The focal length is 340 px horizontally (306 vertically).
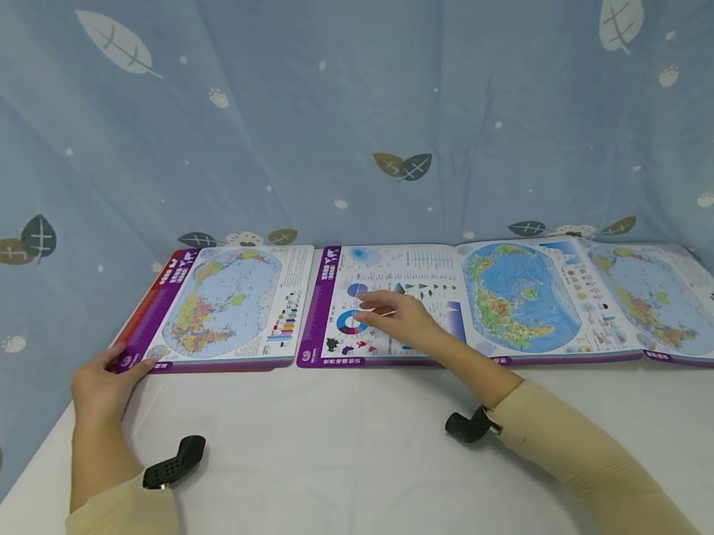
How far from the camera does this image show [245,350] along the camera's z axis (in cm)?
52.7

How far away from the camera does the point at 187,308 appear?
0.60 metres

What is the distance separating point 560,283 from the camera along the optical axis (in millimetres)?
545

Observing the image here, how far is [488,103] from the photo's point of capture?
0.45m

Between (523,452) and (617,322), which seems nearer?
(523,452)

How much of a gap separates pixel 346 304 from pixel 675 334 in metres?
0.50

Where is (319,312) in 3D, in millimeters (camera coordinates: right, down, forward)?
(-60, 80, 569)

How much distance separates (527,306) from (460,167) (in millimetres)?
264

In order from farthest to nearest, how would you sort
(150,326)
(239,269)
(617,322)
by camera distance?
(239,269) → (150,326) → (617,322)

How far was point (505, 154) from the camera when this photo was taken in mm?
501

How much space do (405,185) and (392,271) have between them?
170mm

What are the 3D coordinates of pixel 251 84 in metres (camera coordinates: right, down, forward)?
(-0.136, -0.264, 0.463)

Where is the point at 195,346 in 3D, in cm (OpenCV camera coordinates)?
(-24.1, 13.2, 54.5)

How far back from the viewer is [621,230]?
0.59 meters

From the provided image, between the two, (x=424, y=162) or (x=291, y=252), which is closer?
(x=424, y=162)

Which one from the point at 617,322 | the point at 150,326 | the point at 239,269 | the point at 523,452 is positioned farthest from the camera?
the point at 239,269

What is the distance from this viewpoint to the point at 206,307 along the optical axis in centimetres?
59.9

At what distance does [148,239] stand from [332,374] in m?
0.43

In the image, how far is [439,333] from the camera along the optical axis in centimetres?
40.4

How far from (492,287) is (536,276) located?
0.08 m

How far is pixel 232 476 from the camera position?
403 millimetres

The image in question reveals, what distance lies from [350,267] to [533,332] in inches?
13.05
